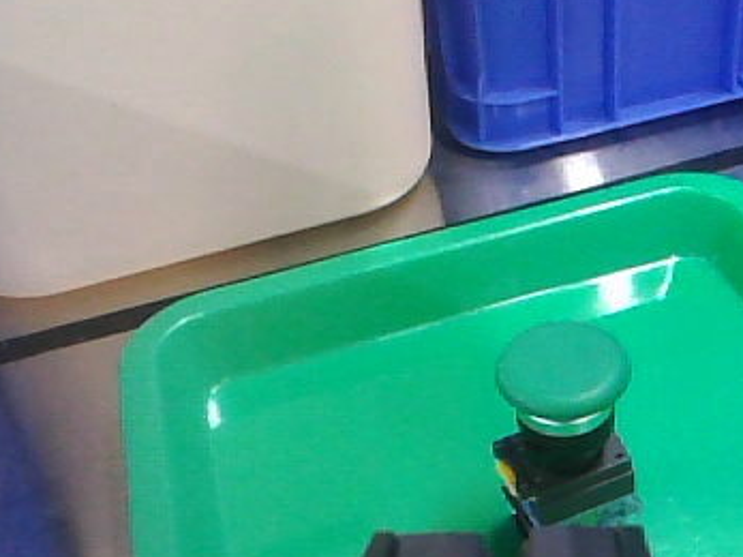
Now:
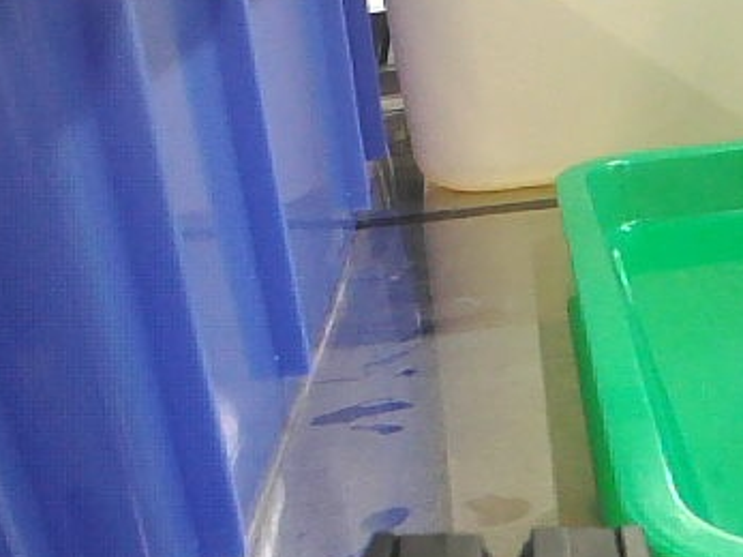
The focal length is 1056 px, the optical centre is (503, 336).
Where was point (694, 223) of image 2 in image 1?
[301, 376]
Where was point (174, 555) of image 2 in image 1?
out of view
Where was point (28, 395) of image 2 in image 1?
out of view
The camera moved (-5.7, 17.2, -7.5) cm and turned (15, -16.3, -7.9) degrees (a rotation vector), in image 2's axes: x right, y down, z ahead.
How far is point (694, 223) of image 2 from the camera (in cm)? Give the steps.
Same point in image 1: (301, 376)
Lens distortion: small
Without the rotation = (301, 376) rotated by (-15, 16.3, 7.9) degrees = (579, 652)
Disparity in y = 652 - 223 = 429 px
Pixels from centre = 652 - 336 = 316 px
Depth = (focal length * move down - pixels from centre * move ahead) / disparity = (1056 * 17.2 - 316 * (-7.5)) / 429 = (18163.2 - (-2370)) / 429 = 20533.2 / 429 = 47.9 cm
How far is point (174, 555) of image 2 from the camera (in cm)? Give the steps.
Same point in image 1: out of view, so can't triangulate
Depth ≈ 22.8 cm
